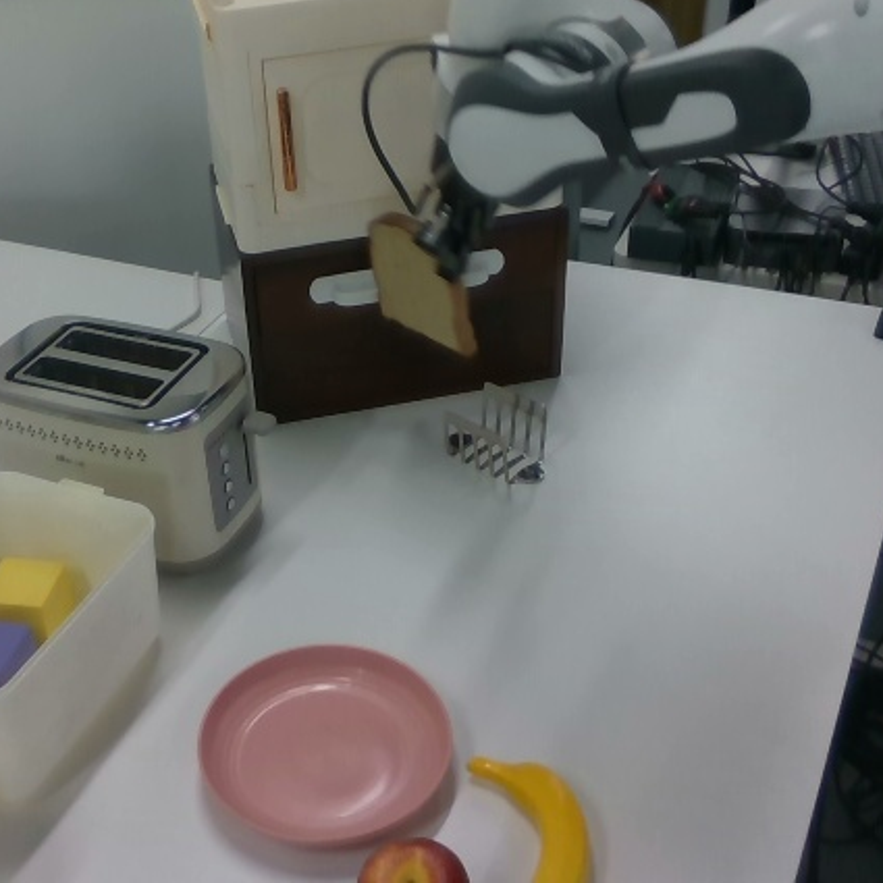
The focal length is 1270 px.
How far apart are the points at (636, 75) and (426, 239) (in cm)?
33.1
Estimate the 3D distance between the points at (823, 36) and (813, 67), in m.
0.017
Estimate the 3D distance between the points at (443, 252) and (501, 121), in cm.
25.8
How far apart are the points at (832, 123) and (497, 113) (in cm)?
20.6
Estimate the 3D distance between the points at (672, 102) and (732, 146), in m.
0.043
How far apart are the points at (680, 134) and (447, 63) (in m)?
0.261
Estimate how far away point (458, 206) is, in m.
1.055
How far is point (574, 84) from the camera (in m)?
0.792
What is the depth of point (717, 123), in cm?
73.0
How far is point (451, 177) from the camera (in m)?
1.036
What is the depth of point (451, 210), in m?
1.062
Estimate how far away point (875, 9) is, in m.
0.669
